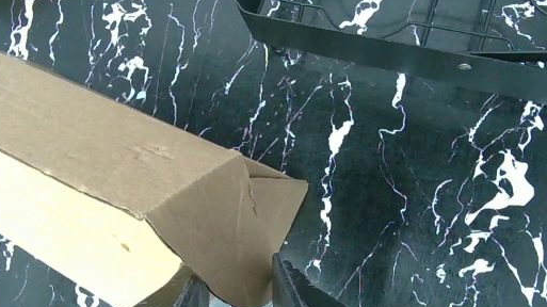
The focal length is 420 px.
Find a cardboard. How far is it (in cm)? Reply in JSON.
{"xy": [113, 195], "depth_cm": 11.6}
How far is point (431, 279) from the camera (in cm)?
29.9
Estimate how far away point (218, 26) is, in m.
0.353
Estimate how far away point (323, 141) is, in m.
0.324
